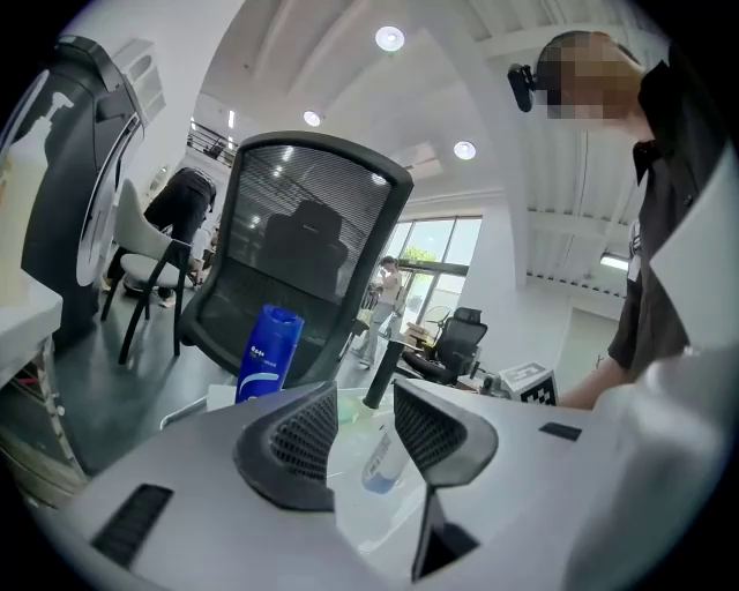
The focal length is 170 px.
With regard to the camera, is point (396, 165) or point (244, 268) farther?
point (244, 268)

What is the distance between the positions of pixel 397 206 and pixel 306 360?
1.283 feet

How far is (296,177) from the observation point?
1.063 ft

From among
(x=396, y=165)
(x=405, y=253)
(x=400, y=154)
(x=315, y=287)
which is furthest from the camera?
(x=405, y=253)

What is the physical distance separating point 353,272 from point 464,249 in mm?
4777

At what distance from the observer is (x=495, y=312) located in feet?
10.11

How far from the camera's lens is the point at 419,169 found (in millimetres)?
4209

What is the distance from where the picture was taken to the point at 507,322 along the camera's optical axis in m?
2.87

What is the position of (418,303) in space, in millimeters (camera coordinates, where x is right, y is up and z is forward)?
(1523, -187, 4727)

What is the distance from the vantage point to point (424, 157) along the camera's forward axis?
3.80 metres

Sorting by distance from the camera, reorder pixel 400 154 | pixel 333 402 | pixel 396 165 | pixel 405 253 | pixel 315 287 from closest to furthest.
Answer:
1. pixel 333 402
2. pixel 396 165
3. pixel 315 287
4. pixel 400 154
5. pixel 405 253

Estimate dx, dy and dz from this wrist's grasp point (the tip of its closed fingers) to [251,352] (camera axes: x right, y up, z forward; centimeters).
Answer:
(-13.3, -0.9, 6.0)

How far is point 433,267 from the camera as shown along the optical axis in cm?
466.1

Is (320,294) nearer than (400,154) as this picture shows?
Yes

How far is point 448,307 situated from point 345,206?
4.30 m

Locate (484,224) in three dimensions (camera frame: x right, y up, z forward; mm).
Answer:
(3033, 1811, 3710)

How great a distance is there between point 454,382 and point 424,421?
157.5 centimetres

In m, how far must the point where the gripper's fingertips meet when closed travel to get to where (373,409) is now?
0.35

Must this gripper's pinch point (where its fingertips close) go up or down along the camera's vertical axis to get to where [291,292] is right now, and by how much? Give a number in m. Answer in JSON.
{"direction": "up", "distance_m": 0.062}

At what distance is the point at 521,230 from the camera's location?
1686mm

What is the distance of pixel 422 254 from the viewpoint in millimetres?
5097

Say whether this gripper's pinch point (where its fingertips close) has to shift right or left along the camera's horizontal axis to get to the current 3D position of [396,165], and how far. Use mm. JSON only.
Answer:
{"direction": "right", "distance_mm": 56}

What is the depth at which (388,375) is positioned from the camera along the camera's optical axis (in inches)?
15.61

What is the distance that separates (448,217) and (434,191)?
35.57 inches

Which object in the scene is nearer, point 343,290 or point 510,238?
point 343,290

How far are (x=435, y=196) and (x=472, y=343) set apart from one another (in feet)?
14.96

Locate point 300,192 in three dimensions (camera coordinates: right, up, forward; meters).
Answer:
(-0.137, 0.227, 0.336)
